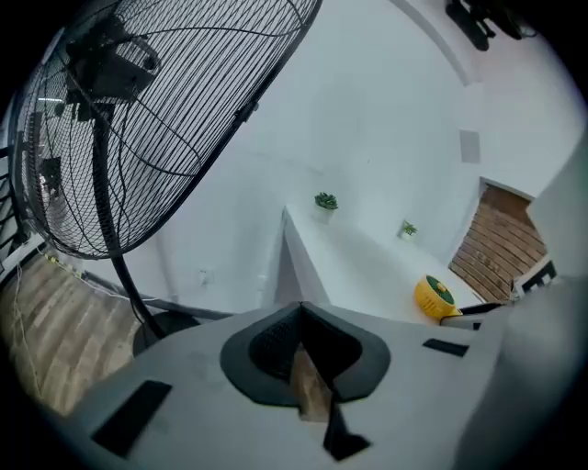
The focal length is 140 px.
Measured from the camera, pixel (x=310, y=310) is 9cm away.
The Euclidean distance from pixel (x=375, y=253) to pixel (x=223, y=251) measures 51cm.
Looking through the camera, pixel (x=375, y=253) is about 33cm away.
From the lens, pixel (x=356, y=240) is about 37cm away.
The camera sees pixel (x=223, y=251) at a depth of 49cm.
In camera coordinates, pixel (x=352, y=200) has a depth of 51cm.
